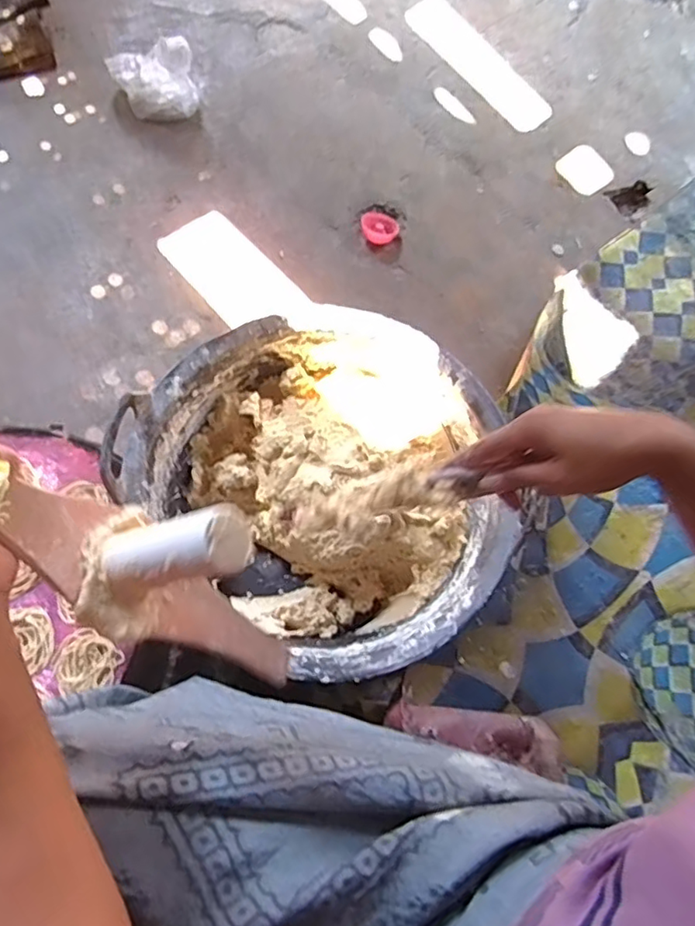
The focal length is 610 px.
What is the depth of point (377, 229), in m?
1.008
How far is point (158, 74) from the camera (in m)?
1.014
